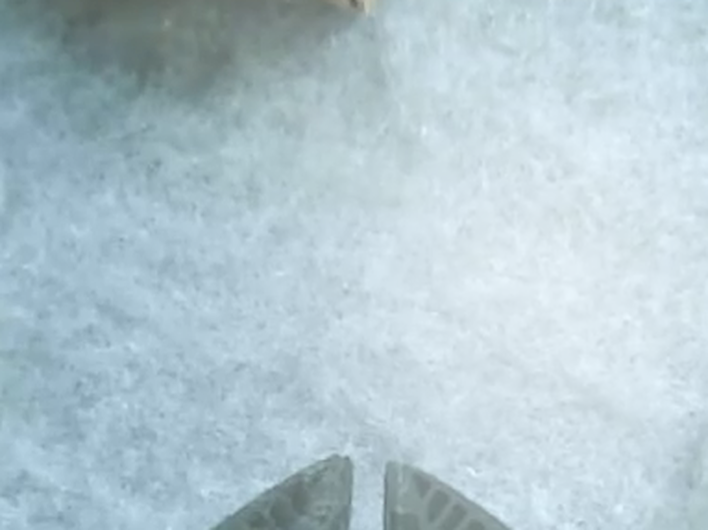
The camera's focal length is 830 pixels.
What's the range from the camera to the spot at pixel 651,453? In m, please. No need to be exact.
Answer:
0.13m
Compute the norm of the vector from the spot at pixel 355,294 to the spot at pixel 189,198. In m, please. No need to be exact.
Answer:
0.03m
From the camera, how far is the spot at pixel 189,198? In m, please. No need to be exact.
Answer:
0.14m
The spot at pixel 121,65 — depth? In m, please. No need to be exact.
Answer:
0.15m
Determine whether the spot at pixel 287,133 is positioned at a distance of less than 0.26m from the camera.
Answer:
Yes
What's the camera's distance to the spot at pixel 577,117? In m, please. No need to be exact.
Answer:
0.14m
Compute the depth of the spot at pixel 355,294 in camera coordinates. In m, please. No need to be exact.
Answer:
0.14m
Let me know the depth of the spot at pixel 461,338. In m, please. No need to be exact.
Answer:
0.14m
